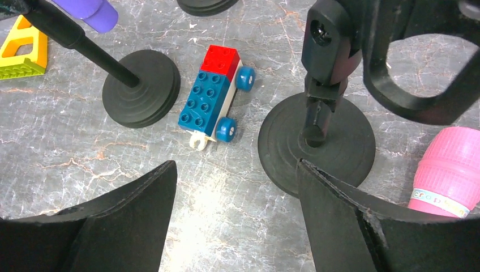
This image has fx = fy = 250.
Question: In normalised coordinates running from -1 at the left edge to +1 at the right edge, is the short stand at (344, 156)'s horizontal coordinate negative or positive?
Answer: positive

Question: If this photo were turned upside down, which would then appear higher in it: the pink microphone or the yellow block at (24, 65)?
Answer: the pink microphone

Question: If the yellow block at (24, 65) stays put and the pink microphone is nudged sideways toward it, is the pink microphone nudged right or left?
Answer: left

Question: If someone accidentally deleted half the image and the yellow block at (24, 65) survived, which half went, right or left?
Answer: right

Question: If a banner gradually covered the image from the top down, which of the pink microphone or the yellow block at (24, 65) would be hidden first?
Answer: the yellow block

Question: Compared with panning right, does panning the camera left carry less or more chance of the pink microphone blocking the middle of the view?
Answer: less

